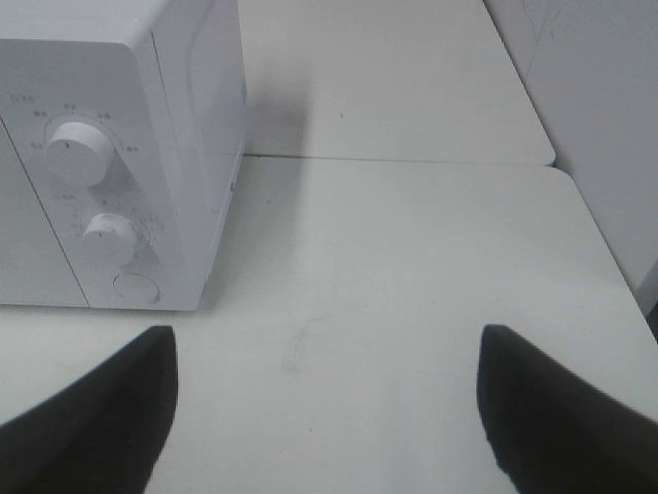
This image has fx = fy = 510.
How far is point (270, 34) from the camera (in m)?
0.869
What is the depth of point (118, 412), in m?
0.087
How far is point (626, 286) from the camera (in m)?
0.495
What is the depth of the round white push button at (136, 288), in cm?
42.5
